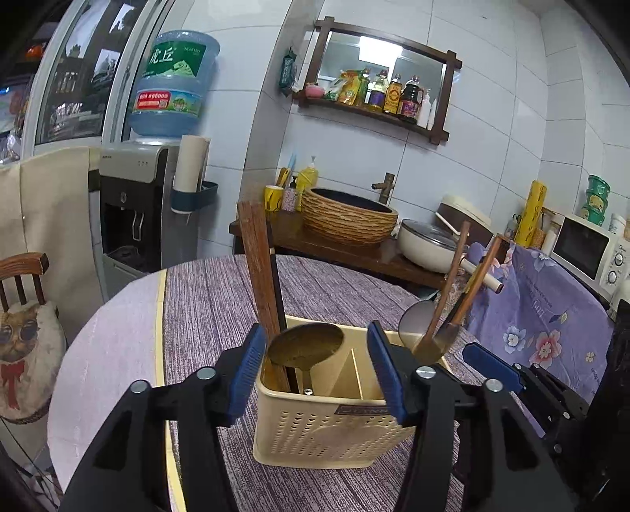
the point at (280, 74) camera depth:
70.9cm.
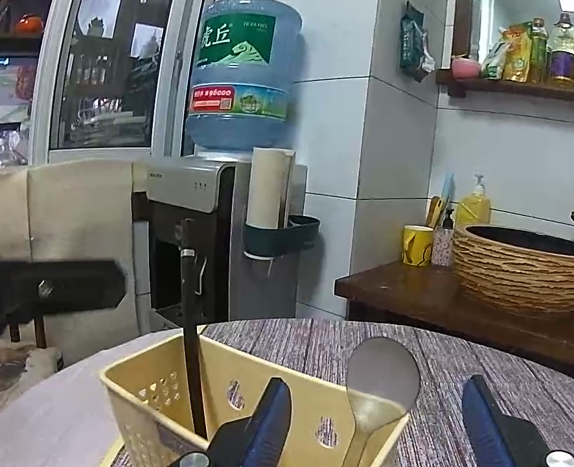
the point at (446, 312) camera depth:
71.0cm.
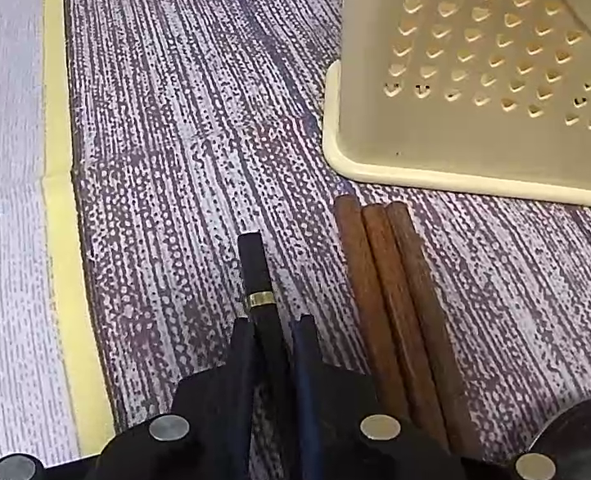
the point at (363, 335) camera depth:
13.2cm.
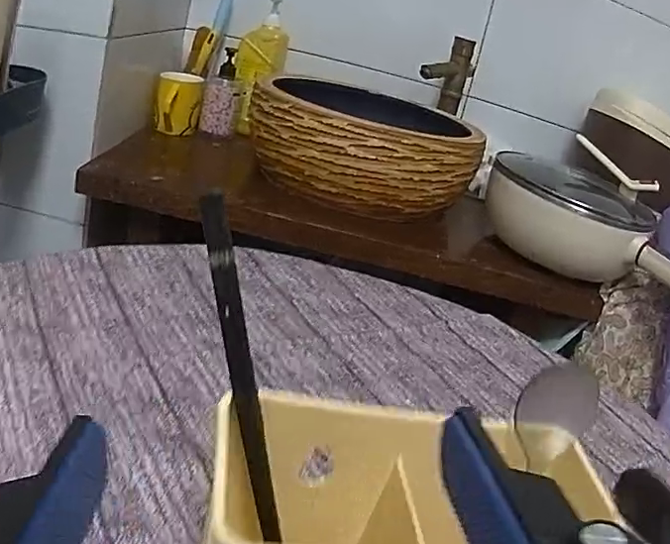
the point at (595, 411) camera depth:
21.9cm.
